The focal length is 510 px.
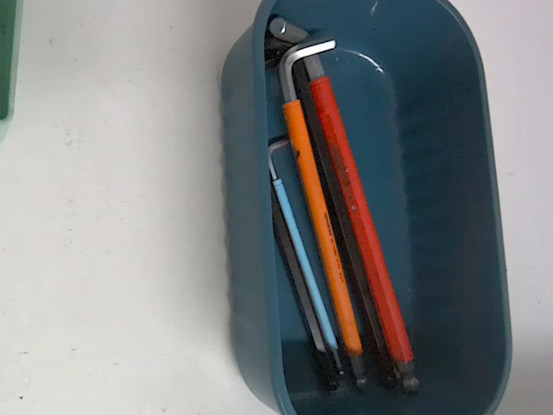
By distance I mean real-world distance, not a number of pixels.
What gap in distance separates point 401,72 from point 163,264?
0.214 m

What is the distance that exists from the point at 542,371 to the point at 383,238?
18.2 cm

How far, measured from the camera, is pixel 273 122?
1.139 ft

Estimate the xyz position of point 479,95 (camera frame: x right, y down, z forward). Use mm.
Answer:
(121, -66, 357)

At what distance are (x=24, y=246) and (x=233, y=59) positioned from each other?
6.21 inches

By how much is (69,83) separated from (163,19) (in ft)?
0.242

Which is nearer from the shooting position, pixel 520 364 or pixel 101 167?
pixel 101 167

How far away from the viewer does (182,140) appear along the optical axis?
0.312m

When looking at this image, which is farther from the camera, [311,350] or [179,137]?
[311,350]

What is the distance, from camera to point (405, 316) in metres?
0.389

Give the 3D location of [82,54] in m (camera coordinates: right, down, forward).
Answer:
(-0.113, -0.084, 0.282)

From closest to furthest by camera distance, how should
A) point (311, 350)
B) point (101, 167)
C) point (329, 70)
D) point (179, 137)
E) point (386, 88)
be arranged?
point (101, 167) → point (179, 137) → point (311, 350) → point (329, 70) → point (386, 88)

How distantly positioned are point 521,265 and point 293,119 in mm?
237

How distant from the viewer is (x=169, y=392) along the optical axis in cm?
29.2

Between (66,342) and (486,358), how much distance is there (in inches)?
9.96

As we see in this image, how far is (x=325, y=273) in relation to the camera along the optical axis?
14.00 inches

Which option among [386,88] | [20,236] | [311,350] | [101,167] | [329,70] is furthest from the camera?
[386,88]

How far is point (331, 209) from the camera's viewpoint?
1.188 ft

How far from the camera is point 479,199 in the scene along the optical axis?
0.360 metres

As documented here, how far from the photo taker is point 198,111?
1.050ft

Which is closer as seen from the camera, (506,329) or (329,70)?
(506,329)

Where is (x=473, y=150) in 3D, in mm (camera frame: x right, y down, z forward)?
(119, -35, 363)

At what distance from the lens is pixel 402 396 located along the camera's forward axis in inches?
14.00
